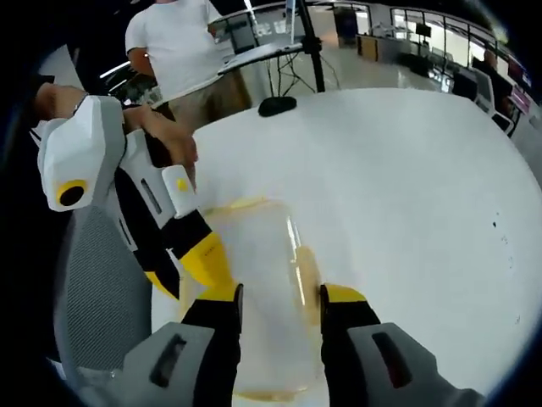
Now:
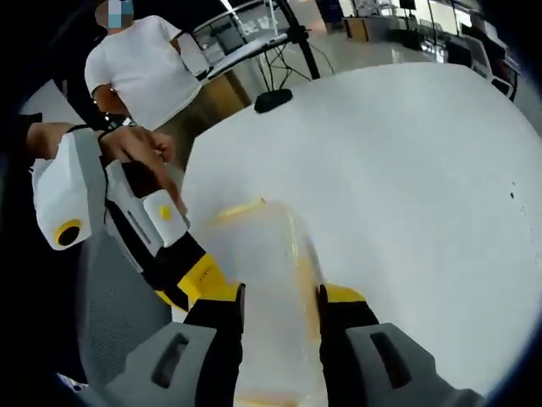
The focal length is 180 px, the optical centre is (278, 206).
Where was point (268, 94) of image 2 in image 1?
[273, 99]
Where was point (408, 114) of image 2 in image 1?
[405, 136]
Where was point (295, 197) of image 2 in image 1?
[290, 199]
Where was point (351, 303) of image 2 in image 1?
on the gripper
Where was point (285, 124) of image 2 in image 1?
[288, 130]
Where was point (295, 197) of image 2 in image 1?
[290, 198]
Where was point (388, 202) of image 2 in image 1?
[376, 212]
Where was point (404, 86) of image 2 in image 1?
[404, 110]
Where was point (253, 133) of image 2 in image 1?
[255, 134]
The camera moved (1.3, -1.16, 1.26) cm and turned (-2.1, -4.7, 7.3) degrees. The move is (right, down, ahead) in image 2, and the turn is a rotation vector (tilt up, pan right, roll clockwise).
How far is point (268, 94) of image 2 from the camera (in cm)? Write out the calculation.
Same point in image 1: (273, 99)
Lens distortion: too large to triangulate
Depth by eye: about 38.8 cm
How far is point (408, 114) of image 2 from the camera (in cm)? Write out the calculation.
Same point in image 1: (405, 136)
Lens distortion: too large to triangulate
Depth by eye: about 23.5 cm
